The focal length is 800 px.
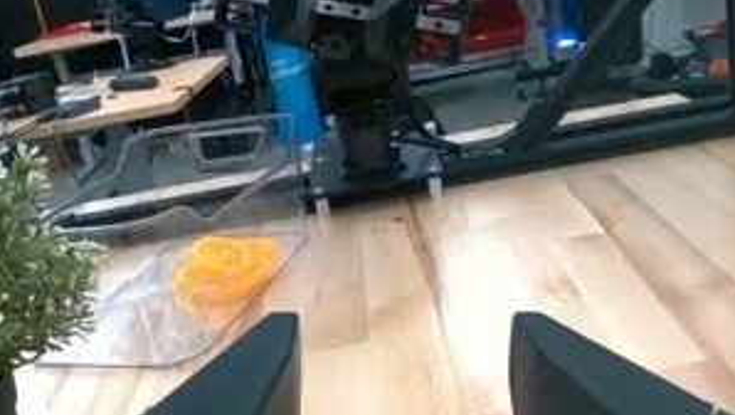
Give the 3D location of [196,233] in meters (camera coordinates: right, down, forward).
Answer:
(-0.171, 0.026, 0.788)

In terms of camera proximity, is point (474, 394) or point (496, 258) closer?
point (474, 394)

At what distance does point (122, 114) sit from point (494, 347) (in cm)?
187.4

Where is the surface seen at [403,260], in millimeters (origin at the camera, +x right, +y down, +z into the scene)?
(28, 42, 640)

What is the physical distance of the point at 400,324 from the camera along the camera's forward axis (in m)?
0.54

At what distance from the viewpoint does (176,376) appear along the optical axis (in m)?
0.52

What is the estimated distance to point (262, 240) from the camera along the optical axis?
71.4 centimetres

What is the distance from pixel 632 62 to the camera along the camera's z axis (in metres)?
0.89

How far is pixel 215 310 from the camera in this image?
1.997 feet

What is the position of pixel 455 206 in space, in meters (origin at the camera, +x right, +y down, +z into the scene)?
(0.078, -0.001, 0.729)

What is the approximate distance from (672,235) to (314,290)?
269mm

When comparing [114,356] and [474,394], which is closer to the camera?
[474,394]

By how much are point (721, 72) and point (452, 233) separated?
39.0cm

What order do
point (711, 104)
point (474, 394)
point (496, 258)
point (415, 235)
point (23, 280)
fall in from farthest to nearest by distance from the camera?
1. point (711, 104)
2. point (415, 235)
3. point (496, 258)
4. point (474, 394)
5. point (23, 280)

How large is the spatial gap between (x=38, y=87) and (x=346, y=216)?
2.05 m

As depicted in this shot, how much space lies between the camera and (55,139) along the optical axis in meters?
2.19

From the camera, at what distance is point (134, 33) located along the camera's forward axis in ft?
15.70

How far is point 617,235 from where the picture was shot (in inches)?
24.15

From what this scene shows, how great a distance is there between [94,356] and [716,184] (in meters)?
0.52

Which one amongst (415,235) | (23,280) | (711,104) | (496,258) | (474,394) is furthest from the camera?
(711,104)

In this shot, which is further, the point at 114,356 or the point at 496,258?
the point at 496,258

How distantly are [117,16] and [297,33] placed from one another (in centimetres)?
459.2

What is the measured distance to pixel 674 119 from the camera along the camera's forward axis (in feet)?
2.70
